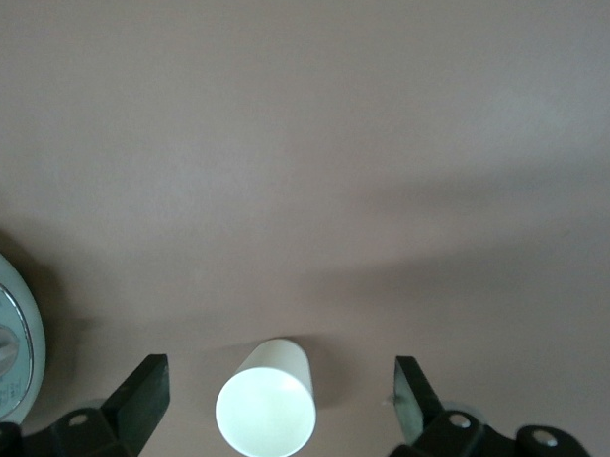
How far into the scene is the spot at column 67, row 132, counting from the camera? Round it. Don't use digits.
=> Fourteen inches
How far into the scene is the spot at column 159, row 17, counting from the camera? Round it. Don't use digits.
=> Thirteen inches
How far into the scene is the spot at column 87, row 24, counting from the camera? Round it. Don't use digits.
=> Fourteen inches
How far into the scene is the spot at column 337, row 133, counting from the camera? Round it. Don't use digits.
=> Fourteen inches
